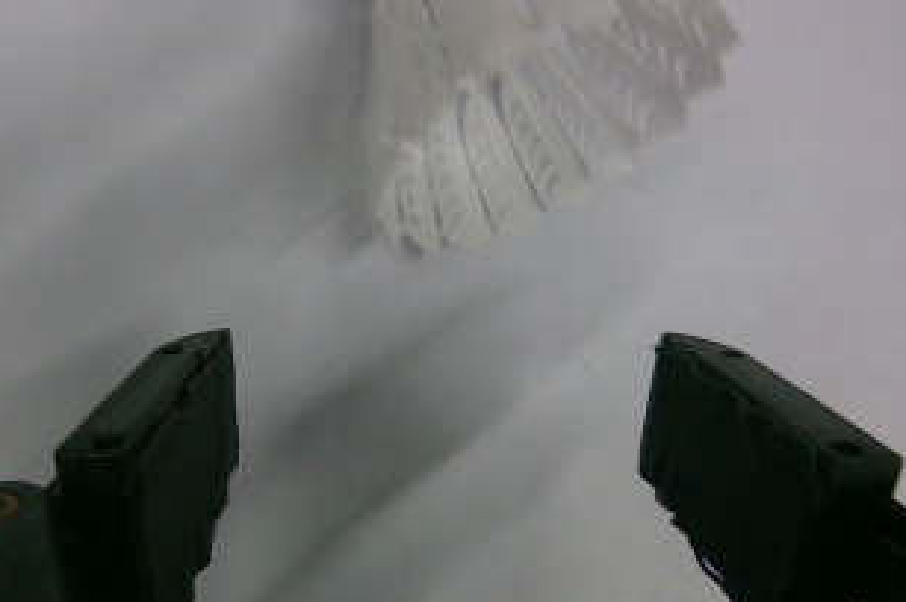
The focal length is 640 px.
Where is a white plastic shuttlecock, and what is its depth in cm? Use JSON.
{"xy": [529, 87], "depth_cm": 13.8}
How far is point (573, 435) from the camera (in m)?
0.140
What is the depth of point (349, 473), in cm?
13.4
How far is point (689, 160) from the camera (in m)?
0.143
